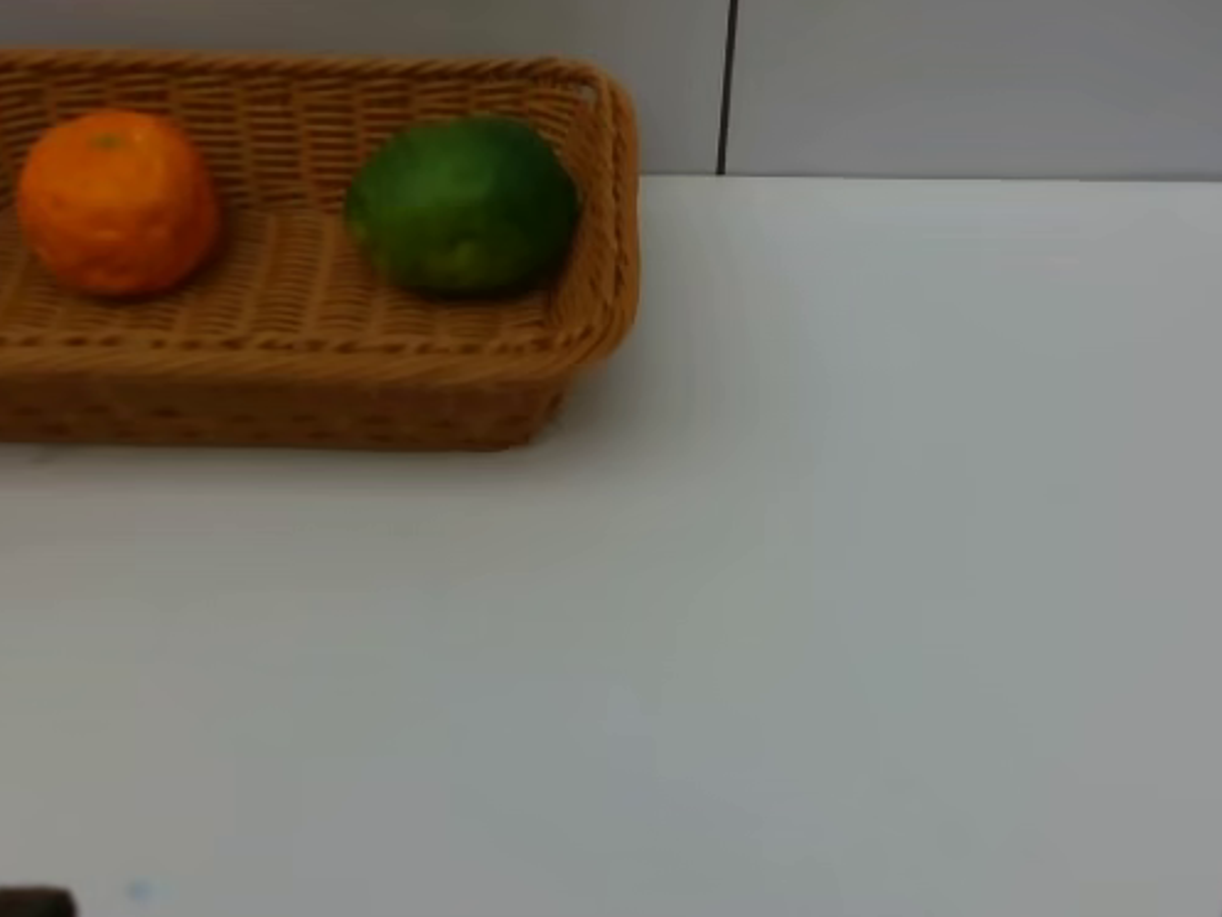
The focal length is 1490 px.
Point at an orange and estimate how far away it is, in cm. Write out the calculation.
Position in the image: (119, 210)
Edge pixels: (119, 111), (119, 296)
Size in the image = 296 - 111 = 185 px
Physical size ~ 7.1 cm
Distance from the camera = focal length * physical size / size in the image = 1490 * 7.1 / 185 = 57.2 cm
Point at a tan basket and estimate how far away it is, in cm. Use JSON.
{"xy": [288, 350], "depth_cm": 48.5}
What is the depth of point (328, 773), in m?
0.449
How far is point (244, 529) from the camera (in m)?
0.516
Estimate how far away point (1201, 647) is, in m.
0.488
